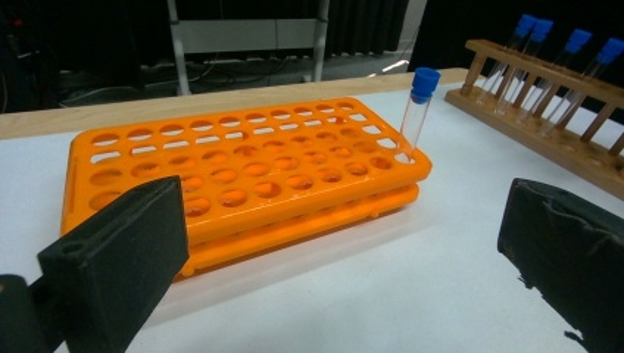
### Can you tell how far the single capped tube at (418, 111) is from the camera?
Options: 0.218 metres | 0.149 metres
0.218 metres

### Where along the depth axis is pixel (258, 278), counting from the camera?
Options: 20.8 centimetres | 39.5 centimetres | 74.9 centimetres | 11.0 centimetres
20.8 centimetres

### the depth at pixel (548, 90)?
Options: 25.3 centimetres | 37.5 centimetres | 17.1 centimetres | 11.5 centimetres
37.5 centimetres

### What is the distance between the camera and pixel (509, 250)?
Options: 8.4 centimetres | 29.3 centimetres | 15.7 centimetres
8.4 centimetres

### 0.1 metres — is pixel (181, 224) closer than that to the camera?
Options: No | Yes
Yes

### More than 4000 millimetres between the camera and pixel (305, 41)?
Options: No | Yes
No

